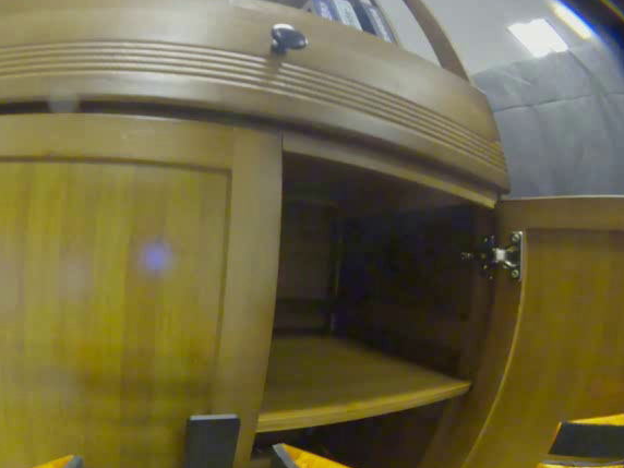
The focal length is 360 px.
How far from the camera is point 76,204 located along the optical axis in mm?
147

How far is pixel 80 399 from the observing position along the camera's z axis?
5.55 inches

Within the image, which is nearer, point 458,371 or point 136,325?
point 136,325

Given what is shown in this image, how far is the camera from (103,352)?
0.150 m

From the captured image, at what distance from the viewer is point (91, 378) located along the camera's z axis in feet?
0.477

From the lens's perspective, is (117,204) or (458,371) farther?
(458,371)

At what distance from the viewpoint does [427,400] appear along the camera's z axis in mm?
292

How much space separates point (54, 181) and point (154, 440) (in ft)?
0.604

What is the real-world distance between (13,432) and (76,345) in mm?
86

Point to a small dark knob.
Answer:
[287,38]

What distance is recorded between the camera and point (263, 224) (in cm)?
19.1

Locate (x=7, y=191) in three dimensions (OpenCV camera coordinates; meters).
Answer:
(-0.150, -0.032, 0.128)

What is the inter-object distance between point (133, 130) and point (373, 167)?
0.172m

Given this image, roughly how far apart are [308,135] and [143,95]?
0.112 meters

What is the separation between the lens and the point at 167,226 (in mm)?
170

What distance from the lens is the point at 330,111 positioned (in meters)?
0.238

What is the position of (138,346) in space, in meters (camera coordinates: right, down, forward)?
(-0.090, 0.068, 0.159)

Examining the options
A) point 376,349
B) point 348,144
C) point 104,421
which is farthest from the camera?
point 376,349
